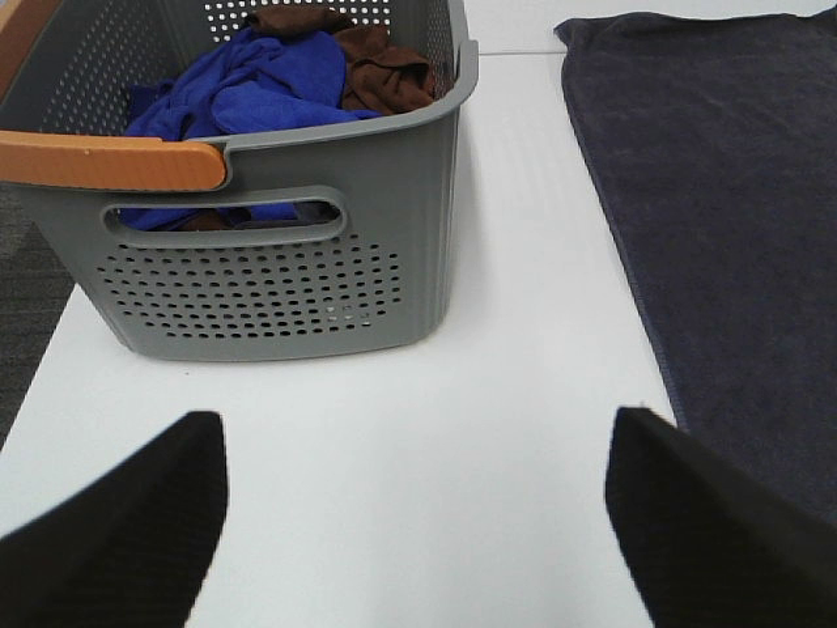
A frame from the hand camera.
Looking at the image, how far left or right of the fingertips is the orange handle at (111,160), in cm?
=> Left by 13.2 centimetres
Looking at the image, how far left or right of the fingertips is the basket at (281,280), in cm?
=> Left by 7.3 centimetres
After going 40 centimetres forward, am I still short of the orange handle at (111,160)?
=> No
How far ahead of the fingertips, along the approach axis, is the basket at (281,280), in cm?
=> About 24.4 centimetres
